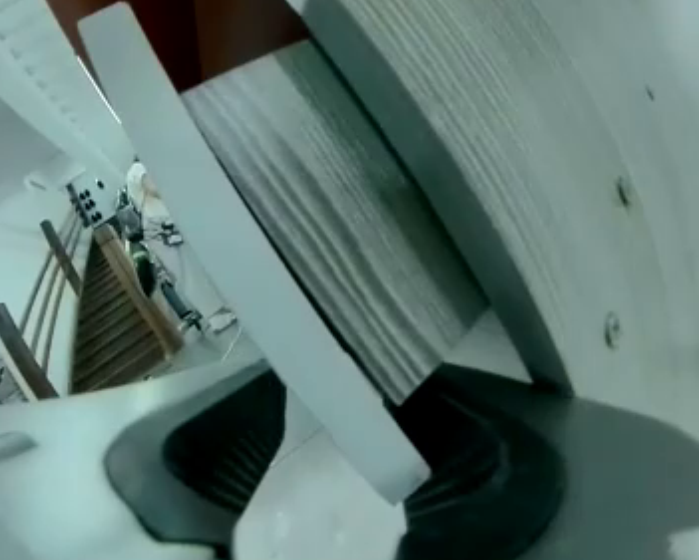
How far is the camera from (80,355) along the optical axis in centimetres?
273.8

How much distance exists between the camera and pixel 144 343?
106.49 inches

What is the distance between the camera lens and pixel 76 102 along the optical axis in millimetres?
2021

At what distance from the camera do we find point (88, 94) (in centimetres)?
204.3

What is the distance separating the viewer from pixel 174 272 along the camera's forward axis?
2.114m

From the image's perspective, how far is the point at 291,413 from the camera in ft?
3.124

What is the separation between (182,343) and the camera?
8.892ft

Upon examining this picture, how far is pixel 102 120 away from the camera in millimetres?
2507

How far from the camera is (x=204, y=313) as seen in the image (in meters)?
2.239
